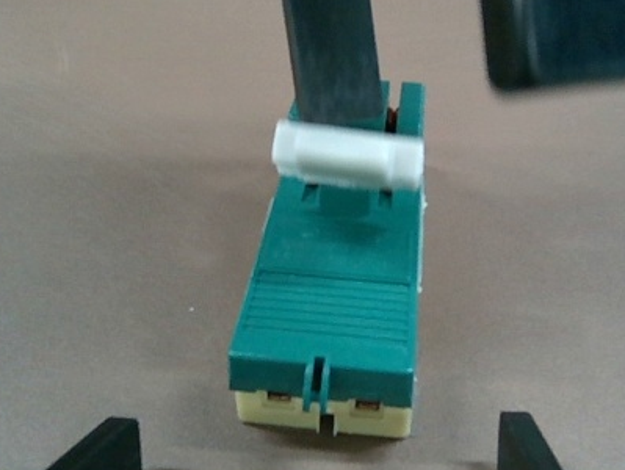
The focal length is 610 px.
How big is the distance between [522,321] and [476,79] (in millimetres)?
155

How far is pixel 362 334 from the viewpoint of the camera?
144 millimetres

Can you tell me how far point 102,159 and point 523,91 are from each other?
0.634 ft

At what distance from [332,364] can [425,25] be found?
25.9 cm

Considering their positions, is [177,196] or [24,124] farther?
[24,124]

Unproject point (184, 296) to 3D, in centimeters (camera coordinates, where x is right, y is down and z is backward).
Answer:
(-4.0, 1.9, -19.3)

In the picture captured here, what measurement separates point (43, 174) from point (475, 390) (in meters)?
0.180

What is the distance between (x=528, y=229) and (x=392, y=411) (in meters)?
0.100

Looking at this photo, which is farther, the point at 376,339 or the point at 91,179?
the point at 91,179

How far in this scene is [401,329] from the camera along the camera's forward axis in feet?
0.473

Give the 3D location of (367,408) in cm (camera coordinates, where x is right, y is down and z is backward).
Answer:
(1.3, 4.1, -14.6)

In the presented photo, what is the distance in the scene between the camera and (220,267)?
203mm

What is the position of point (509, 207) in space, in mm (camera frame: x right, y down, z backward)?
(74, -10, -222)

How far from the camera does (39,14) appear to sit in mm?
355

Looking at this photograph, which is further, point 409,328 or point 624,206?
point 624,206

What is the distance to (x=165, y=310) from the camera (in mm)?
190

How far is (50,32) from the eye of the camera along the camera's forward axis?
339 millimetres

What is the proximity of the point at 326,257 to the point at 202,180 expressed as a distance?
3.62 inches

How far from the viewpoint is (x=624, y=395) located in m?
0.162

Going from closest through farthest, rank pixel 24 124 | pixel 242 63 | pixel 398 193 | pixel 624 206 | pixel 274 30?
1. pixel 398 193
2. pixel 624 206
3. pixel 24 124
4. pixel 242 63
5. pixel 274 30

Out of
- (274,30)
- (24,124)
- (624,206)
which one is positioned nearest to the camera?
(624,206)

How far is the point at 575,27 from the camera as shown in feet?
0.302

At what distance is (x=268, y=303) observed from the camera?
0.152 m
